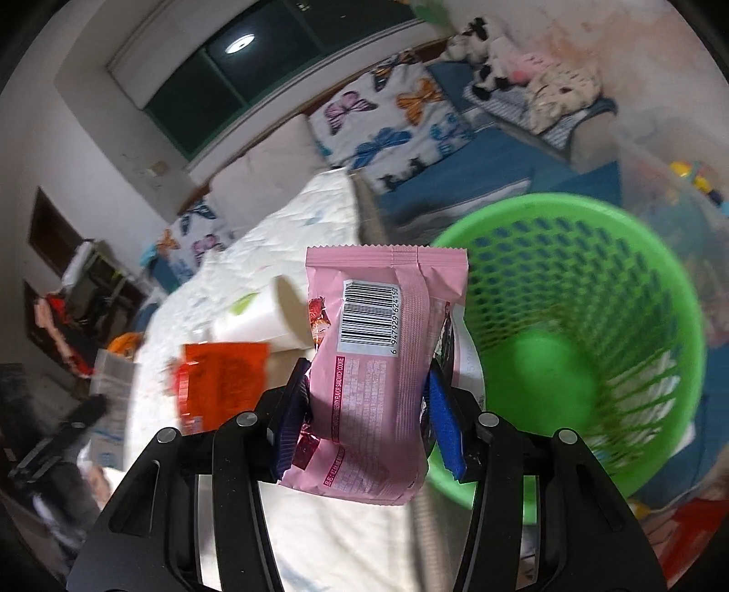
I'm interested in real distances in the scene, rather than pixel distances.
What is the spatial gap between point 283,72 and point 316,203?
1751mm

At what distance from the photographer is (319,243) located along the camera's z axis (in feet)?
1.299

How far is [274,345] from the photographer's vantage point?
0.805 feet

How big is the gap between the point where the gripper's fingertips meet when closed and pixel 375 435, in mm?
38

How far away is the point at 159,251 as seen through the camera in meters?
1.285

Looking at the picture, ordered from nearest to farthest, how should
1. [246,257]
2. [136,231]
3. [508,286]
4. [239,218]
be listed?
[508,286] < [246,257] < [239,218] < [136,231]

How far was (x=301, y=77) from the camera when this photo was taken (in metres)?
1.421

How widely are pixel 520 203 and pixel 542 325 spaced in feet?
0.687

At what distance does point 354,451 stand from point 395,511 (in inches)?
3.91

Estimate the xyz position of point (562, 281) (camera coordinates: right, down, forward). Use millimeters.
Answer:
(234, -15, 277)

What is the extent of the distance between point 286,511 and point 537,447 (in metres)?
0.209

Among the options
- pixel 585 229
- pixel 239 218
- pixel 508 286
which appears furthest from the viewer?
pixel 239 218

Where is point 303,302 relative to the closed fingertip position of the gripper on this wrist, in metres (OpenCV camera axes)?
(-0.066, -0.027, 0.153)

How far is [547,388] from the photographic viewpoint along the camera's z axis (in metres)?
0.325

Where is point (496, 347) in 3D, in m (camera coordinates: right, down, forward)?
(0.196, 0.082, 0.387)

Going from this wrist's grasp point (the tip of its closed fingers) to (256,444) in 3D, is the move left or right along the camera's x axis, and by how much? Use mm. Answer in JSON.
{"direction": "left", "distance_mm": 33}

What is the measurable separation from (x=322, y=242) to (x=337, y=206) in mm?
81

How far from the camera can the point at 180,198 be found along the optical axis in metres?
1.609

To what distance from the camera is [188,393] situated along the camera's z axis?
19.6cm

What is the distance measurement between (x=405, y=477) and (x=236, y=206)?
1.327m

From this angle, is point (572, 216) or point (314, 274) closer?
point (314, 274)

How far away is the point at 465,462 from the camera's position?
0.063 meters

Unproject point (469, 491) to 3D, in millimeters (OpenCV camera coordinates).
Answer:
(61, 118, 129)

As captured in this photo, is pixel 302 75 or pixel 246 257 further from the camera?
pixel 302 75

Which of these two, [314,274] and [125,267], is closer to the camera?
[314,274]

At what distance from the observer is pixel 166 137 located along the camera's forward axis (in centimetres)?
157.7

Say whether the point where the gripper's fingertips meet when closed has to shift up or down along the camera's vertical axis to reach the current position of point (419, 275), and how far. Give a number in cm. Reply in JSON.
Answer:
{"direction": "up", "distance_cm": 4.4}
